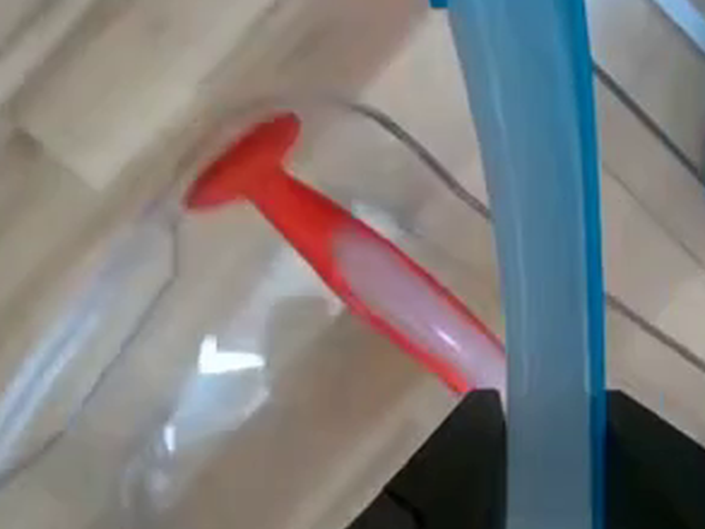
depth order the teal dish brush at (516, 167) vs the point at (109, 421) - farther:
point at (109, 421)
the point at (689, 256) distance from viewpoint (centimeters):
27.3
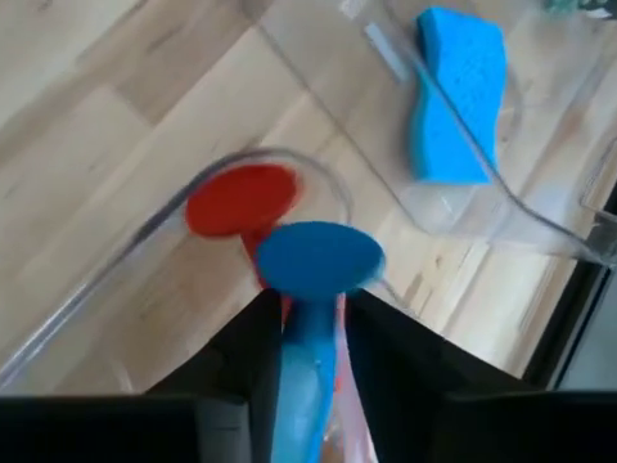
depth order the point at (333, 153) vs the blue-headed brush at (312, 263) - farther:
point at (333, 153)
the point at (325, 282) distance from viewpoint (centimeters):
9.1
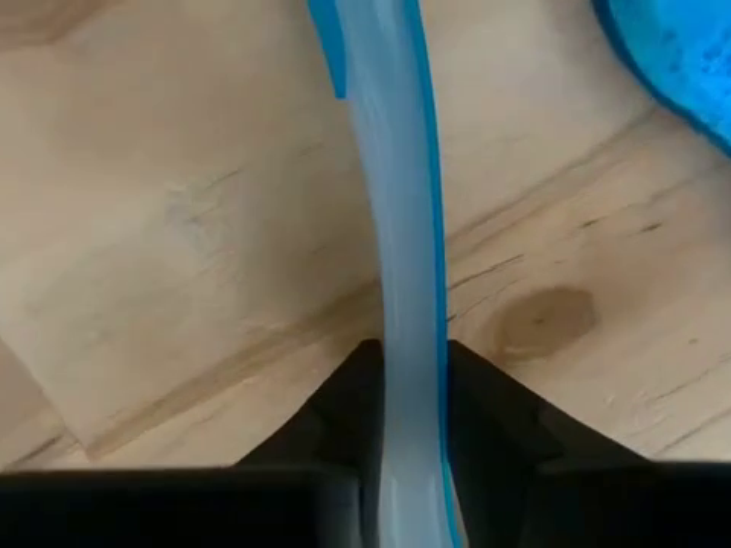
depth order the point at (593, 253) vs the point at (328, 512) - farther:
point at (593, 253)
the point at (290, 425) distance from viewpoint (centimeters):
6.8
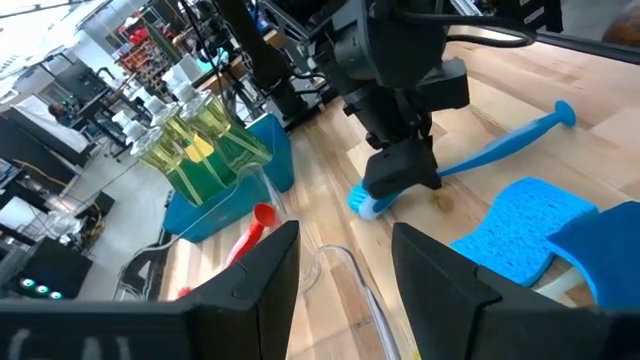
depth order the point at (29, 272) vs the teal brush at (480, 154) - farther:
point at (29, 272)
the point at (501, 137) distance from viewpoint (centimeters):
38.6
